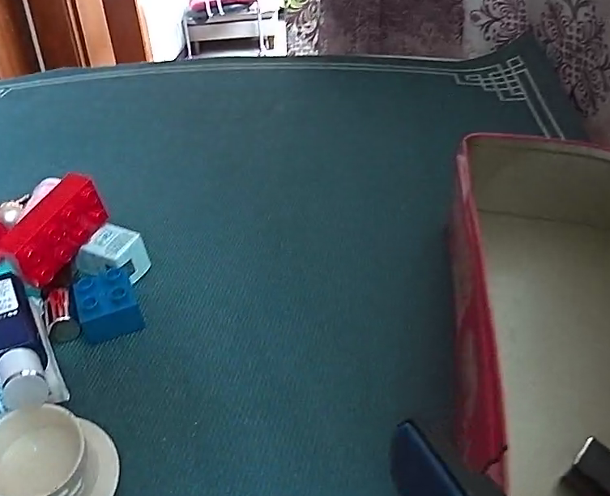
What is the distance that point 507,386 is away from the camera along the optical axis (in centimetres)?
21.8

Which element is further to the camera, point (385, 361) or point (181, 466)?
point (385, 361)

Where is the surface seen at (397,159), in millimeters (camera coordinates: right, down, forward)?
(73, -67, 376)

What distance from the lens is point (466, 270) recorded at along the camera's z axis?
0.229 m

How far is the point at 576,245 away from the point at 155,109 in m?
0.387

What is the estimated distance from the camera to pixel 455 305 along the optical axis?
0.839 feet

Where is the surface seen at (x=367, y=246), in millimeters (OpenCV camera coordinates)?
(38, -1, 301)

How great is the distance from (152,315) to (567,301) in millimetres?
236

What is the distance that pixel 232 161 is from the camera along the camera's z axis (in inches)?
14.89

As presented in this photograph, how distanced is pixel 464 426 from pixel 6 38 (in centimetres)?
143.5

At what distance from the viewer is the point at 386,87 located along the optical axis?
0.483 m

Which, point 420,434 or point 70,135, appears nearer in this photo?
point 420,434

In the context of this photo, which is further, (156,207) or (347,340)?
(156,207)

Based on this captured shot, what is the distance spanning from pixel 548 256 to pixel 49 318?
0.294m

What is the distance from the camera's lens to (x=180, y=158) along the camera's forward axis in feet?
1.261

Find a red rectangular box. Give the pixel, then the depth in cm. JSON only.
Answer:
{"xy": [481, 308], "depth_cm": 18.6}

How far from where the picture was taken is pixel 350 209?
0.329 meters

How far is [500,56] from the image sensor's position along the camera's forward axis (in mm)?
516
